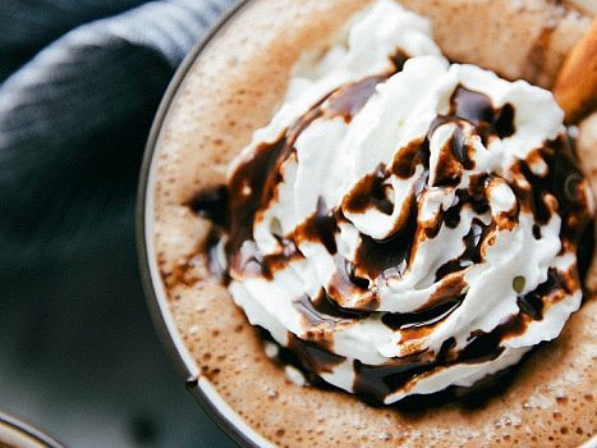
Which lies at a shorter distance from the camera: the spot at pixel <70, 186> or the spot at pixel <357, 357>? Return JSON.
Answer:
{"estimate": "spot at pixel <357, 357>"}
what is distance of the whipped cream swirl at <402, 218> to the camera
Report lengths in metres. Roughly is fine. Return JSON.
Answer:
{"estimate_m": 0.25}
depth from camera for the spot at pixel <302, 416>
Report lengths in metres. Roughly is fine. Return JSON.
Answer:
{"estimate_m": 0.25}
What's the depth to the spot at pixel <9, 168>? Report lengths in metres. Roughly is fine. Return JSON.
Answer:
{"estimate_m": 0.29}
